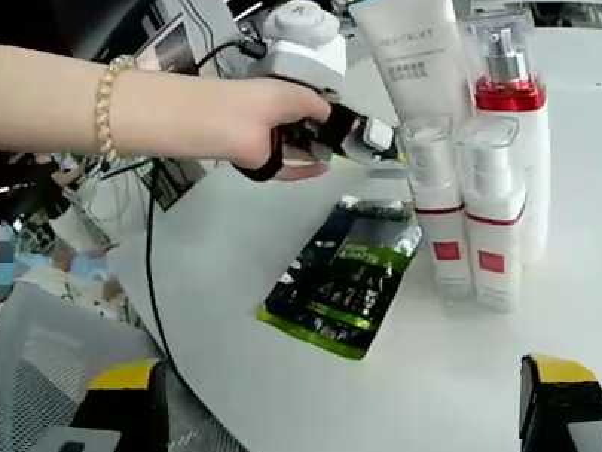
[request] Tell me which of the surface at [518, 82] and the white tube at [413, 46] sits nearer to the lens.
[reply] the surface at [518, 82]
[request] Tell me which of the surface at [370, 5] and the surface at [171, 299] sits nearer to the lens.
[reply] the surface at [370, 5]
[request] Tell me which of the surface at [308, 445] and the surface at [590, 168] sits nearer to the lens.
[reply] the surface at [308, 445]
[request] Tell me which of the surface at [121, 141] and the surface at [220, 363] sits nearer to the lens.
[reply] the surface at [121, 141]
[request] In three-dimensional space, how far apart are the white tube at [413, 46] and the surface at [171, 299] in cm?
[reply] 36.4 cm
